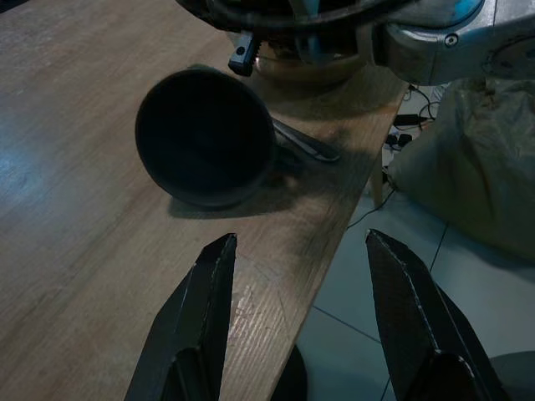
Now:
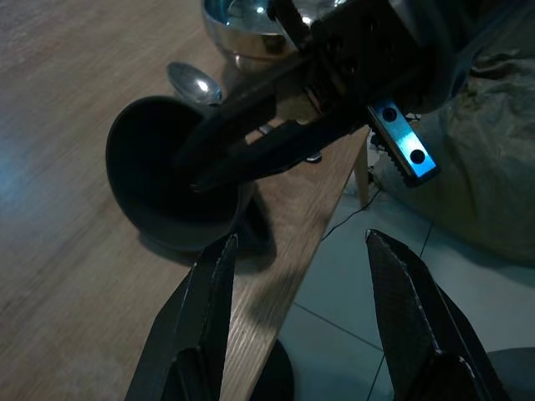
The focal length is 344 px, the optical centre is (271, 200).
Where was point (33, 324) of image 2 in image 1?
[66, 317]
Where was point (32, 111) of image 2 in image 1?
[59, 113]
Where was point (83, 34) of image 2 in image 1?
[105, 37]
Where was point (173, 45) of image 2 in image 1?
[193, 47]
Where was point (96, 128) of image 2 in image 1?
[120, 129]
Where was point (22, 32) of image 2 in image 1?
[48, 37]
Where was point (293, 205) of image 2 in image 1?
[314, 204]
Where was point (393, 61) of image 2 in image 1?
moved
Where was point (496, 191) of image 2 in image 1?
[514, 192]
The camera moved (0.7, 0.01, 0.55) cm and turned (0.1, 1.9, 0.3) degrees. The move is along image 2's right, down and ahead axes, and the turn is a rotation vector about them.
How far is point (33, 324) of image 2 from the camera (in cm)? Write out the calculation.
In image 1: (66, 317)
Lens distortion: small
With the camera's turn undone = (66, 317) rotated by (-0.1, -1.9, -0.3) degrees = (51, 321)
Disparity in x = 51 - 33 = 18 px
Pixels from centre = 51 - 271 = -220 px
Depth = (focal length * move right - pixels from centre * move ahead) / disparity = (344 * 0.7 - (-220) * 0.55) / 18 = (240.8 - (-121)) / 18 = 361.8 / 18 = 20.1 cm
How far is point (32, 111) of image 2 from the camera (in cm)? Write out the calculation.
In image 1: (59, 113)
Lens distortion: small
With the camera's turn undone = (59, 113) rotated by (-0.1, -1.9, -0.3) degrees = (43, 113)
Disparity in x = 43 - 32 = 11 px
Pixels from centre = 43 - 271 = -228 px
Depth = (focal length * move right - pixels from centre * move ahead) / disparity = (344 * 0.7 - (-228) * 0.55) / 11 = (240.8 - (-125.4)) / 11 = 366.2 / 11 = 33.3 cm
